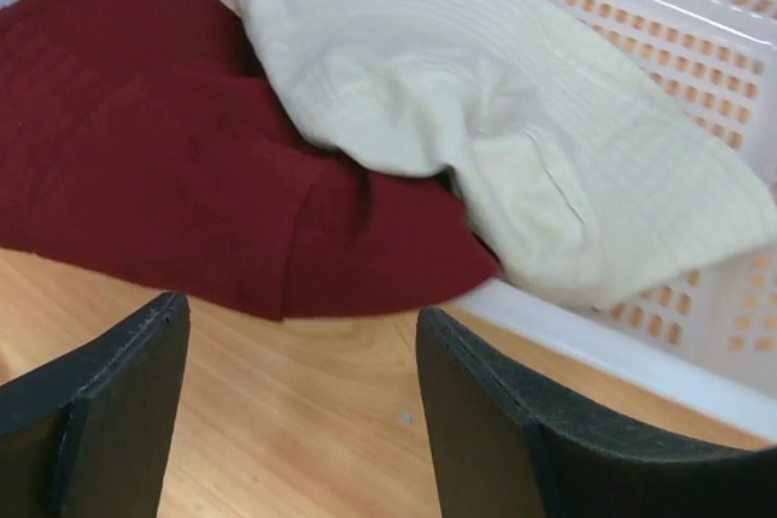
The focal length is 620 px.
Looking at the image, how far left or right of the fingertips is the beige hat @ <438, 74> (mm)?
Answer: right 45
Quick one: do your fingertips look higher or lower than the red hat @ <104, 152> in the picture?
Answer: lower
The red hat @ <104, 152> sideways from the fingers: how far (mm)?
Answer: left 65
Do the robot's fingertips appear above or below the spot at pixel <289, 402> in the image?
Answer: above
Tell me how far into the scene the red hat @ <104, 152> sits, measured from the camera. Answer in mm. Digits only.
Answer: 196
